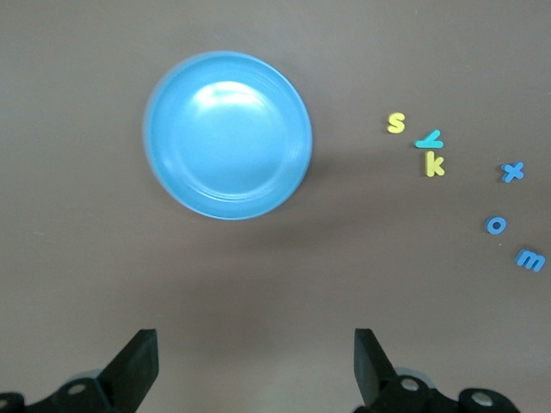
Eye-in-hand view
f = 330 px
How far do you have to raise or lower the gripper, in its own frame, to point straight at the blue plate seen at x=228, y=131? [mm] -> The blue plate is 137 millimetres up.
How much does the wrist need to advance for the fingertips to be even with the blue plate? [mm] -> Estimated 259 millimetres.
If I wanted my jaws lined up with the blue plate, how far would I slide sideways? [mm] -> From here, 51 millimetres left.
